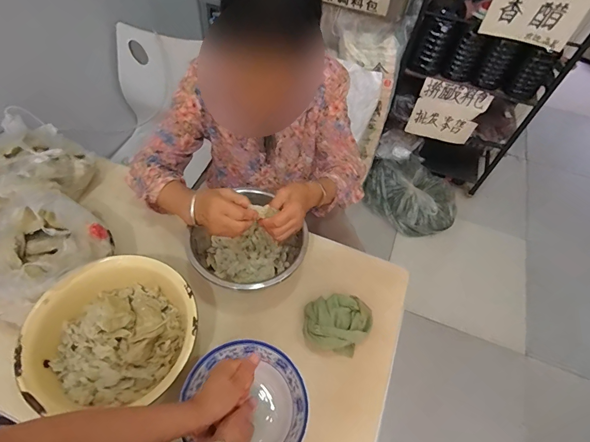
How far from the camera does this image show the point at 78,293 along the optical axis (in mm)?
628

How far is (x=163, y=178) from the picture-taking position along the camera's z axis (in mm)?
724

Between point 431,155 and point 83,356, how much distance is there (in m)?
1.852

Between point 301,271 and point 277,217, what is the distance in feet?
0.525

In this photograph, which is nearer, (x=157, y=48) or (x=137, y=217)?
(x=137, y=217)

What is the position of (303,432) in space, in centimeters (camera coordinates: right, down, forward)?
(1.2, 31.6, 52.1)

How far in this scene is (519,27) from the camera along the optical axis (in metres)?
1.249

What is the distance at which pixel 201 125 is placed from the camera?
2.728 feet

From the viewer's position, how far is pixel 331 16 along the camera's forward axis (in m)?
1.473

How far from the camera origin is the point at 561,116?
7.386 ft

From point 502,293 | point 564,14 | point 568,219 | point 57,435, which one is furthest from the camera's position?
point 568,219

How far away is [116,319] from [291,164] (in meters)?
0.578

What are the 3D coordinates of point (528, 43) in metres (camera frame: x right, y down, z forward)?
(0.816, -0.622, 1.279)

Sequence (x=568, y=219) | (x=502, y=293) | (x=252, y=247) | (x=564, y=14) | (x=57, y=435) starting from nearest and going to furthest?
(x=57, y=435), (x=252, y=247), (x=564, y=14), (x=502, y=293), (x=568, y=219)

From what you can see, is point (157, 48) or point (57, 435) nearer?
point (57, 435)

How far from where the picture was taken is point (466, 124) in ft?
5.249

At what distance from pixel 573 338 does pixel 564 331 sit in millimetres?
49

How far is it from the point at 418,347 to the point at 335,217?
34.57 inches

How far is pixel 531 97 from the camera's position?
1.505m

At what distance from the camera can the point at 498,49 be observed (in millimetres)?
1348

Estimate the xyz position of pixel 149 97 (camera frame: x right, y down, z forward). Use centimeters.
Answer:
(-62.8, -53.1, 149.6)

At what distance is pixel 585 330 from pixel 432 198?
910 mm
